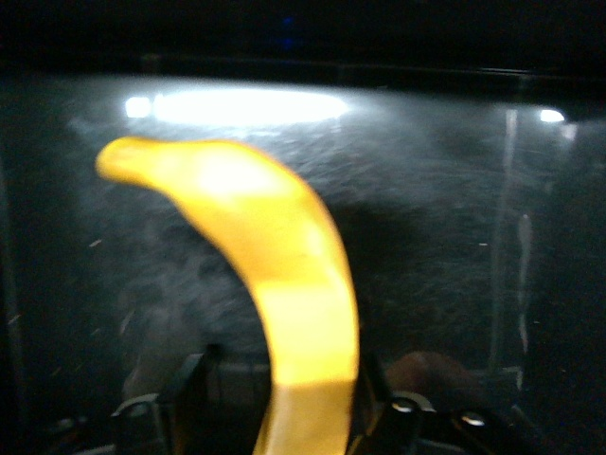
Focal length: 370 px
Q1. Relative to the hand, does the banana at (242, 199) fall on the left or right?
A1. Left.

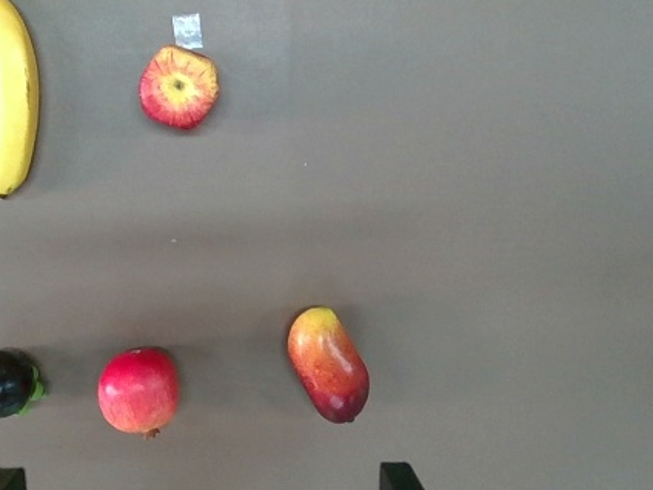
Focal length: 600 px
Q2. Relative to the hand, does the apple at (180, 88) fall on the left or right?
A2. Left.

